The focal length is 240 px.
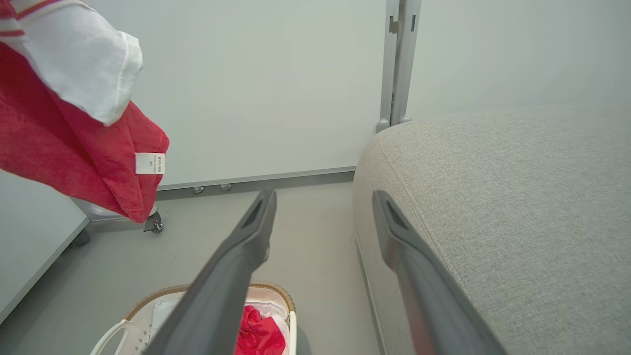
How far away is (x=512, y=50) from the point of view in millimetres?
626

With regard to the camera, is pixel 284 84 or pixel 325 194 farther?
pixel 325 194

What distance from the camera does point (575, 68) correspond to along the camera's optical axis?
2.140ft

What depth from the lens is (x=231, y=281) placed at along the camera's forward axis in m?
0.07

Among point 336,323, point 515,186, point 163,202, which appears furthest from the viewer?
point 163,202

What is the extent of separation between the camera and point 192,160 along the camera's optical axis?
2.635ft

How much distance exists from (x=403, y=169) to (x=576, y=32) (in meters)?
0.73

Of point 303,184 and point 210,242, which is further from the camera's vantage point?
point 303,184

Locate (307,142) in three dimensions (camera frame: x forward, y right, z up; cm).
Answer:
(77.6, -3.0, 16.5)

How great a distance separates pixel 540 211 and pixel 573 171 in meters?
0.09

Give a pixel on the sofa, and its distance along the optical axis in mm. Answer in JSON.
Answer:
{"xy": [493, 197], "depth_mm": 256}

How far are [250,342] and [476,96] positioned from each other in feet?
2.78

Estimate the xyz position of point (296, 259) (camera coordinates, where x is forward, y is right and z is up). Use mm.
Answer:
(659, -54, -176)

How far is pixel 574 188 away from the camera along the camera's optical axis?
0.24 meters

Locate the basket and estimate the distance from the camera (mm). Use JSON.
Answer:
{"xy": [148, 302], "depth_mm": 427}

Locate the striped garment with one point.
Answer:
(63, 133)

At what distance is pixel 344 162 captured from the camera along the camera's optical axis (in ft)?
2.70

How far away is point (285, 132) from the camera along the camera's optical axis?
29.63 inches

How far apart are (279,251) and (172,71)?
1.854 feet

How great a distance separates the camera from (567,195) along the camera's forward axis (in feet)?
0.77
